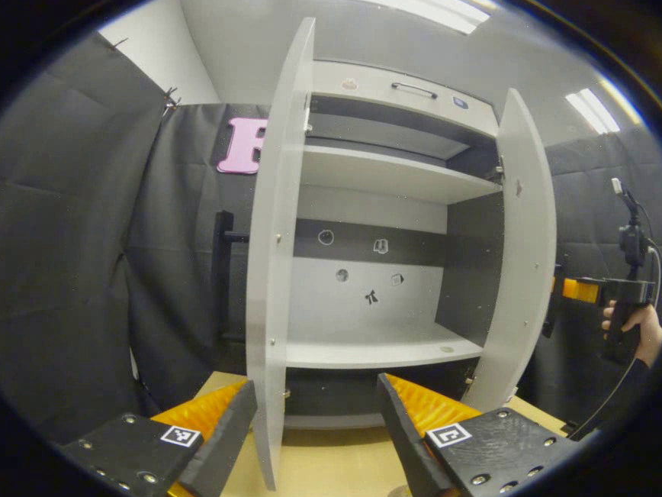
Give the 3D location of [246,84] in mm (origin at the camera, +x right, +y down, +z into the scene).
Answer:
(-884, -2123, 2032)

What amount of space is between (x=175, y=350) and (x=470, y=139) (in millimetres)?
1320

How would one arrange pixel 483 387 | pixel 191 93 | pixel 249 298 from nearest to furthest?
pixel 249 298
pixel 483 387
pixel 191 93

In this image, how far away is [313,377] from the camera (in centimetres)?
66.7

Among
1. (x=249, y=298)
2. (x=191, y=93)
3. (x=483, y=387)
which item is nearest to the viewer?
(x=249, y=298)

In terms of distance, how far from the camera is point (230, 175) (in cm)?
88.4

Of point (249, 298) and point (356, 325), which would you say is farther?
point (356, 325)

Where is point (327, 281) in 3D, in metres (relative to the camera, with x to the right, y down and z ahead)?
(-0.009, 0.110, 0.712)

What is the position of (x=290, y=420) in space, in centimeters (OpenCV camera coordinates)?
(-8.6, 47.1, 44.7)

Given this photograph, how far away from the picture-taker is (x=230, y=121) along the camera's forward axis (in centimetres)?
91.0

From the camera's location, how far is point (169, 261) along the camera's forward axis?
76.7 cm

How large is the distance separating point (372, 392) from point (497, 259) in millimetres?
546

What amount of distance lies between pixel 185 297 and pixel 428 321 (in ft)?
2.884

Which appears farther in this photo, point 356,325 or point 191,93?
point 191,93

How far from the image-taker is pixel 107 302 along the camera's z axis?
1.832 feet

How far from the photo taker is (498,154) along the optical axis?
0.491m

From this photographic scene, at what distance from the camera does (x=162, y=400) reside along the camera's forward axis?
0.684 m

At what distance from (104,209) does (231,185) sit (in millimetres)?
517

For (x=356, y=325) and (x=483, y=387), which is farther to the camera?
(x=356, y=325)

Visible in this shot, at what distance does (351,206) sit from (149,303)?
83.9 centimetres

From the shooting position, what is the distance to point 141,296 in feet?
2.321

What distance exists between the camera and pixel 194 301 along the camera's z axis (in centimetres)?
79.0

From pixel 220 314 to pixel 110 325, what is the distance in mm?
446
